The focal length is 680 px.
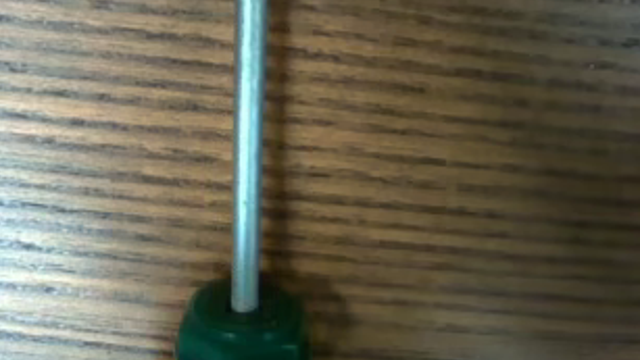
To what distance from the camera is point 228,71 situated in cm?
7.3

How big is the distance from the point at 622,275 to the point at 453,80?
0.04 metres

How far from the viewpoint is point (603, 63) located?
0.08 meters

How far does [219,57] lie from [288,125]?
0.01 metres

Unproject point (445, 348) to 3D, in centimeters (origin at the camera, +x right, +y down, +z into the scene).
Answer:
(1.7, 2.3, 9.4)

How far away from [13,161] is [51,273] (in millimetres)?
16

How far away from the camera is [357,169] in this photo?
80 millimetres

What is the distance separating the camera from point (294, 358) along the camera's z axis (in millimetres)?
79

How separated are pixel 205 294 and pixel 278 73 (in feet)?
0.10

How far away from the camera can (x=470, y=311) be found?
91mm

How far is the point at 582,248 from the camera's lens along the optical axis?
0.09 meters

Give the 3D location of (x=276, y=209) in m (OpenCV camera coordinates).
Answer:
(-0.005, 0.004, 0.081)

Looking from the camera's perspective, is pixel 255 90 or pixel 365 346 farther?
pixel 365 346

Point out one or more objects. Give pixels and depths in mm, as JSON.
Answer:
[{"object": "green-handled screwdriver", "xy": [242, 342], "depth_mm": 77}]

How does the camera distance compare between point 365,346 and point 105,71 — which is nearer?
point 105,71

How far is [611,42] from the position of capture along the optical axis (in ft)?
0.25

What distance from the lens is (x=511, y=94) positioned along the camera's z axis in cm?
7.7
